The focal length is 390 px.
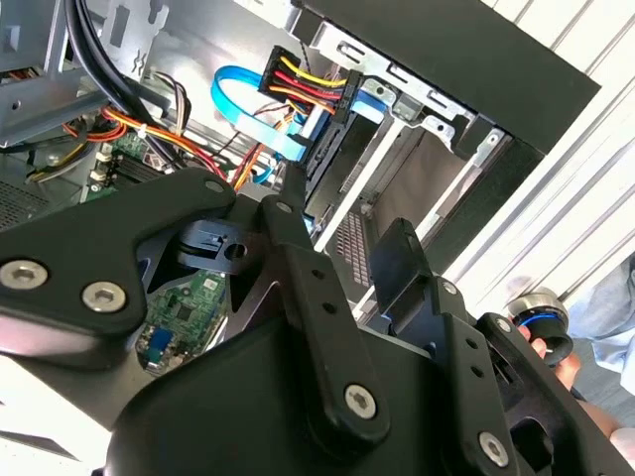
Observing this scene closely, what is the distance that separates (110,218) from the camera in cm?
8.1

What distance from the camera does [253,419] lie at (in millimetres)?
61

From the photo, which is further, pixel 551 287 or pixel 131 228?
pixel 551 287

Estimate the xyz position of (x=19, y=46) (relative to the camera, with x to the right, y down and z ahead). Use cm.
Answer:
(-20.4, -13.0, 26.6)

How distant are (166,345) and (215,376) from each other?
17.60 inches

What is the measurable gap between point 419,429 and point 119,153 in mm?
359

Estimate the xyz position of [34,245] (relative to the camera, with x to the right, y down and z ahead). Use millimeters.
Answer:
(-49, 2, 67)

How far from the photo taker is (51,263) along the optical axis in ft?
0.216

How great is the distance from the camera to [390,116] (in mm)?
200

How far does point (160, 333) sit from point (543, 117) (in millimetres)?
438

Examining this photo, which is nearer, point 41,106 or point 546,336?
point 41,106

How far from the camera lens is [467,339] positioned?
0.096 meters

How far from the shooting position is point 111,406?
61 millimetres

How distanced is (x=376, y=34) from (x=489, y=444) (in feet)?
0.502

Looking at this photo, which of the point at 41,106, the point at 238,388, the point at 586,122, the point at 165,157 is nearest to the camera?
the point at 238,388

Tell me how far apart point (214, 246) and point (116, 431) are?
56 millimetres

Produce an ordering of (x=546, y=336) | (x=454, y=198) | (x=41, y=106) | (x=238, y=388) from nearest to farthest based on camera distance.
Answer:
1. (x=238, y=388)
2. (x=454, y=198)
3. (x=41, y=106)
4. (x=546, y=336)

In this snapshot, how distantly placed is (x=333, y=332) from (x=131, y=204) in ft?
0.173

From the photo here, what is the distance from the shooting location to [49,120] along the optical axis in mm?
250

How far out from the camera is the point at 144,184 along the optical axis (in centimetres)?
9.4

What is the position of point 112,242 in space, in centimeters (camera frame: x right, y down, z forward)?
(-4.0, 0.1, 7.6)

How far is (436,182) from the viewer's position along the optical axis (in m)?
0.268

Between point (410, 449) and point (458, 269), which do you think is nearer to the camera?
point (410, 449)
